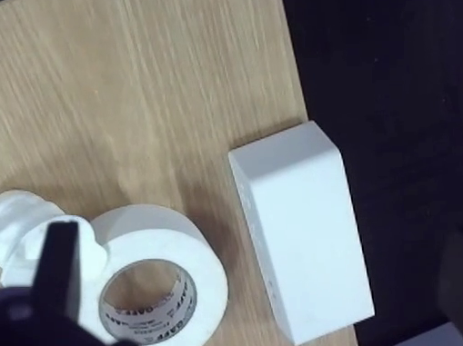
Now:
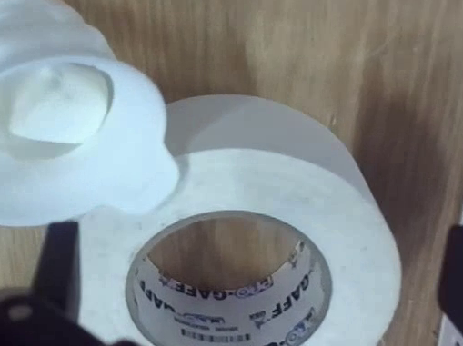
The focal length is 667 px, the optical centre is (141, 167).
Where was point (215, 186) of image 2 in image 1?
[125, 253]
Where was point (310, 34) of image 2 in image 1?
[146, 169]
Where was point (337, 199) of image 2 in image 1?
[178, 241]
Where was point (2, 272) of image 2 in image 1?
hidden
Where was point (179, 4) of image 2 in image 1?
[83, 175]
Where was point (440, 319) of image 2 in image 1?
[266, 283]
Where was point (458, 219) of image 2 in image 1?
[249, 230]
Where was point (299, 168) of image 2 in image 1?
[157, 233]
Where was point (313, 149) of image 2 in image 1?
[162, 222]
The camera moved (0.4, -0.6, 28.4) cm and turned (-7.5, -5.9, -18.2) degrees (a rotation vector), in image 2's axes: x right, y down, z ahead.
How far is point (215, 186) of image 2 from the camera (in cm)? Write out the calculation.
Same point in image 1: (125, 253)
Lens distortion: small
Corrected for the turn = (125, 253) rotated by (7.5, 5.9, 18.2) degrees = (180, 168)
Parallax in x = 180 − 215 = -35 px
Pixels from centre = 180 − 141 = 39 px
Depth = (focal length × move right − pixels from centre × move ahead) ÷ parallax = (667 × 0.4 − 39 × 28.4) ÷ (-35) = (266.8 − 1107.6) ÷ (-35) = -840.8 ÷ (-35) = 24.0 cm
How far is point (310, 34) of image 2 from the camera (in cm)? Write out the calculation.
Same point in image 1: (146, 169)
Lens distortion: small
Corrected for the turn = (146, 169) rotated by (7.5, 5.9, 18.2) degrees = (227, 95)
Parallax in x = 227 − 310 = -83 px
Pixels from centre = 227 − 141 = 86 px
Depth = (focal length × move right − pixels from centre × move ahead) ÷ parallax = (667 × 0.4 − 86 × 28.4) ÷ (-83) = (266.8 − 2442.4) ÷ (-83) = -2175.6 ÷ (-83) = 26.2 cm
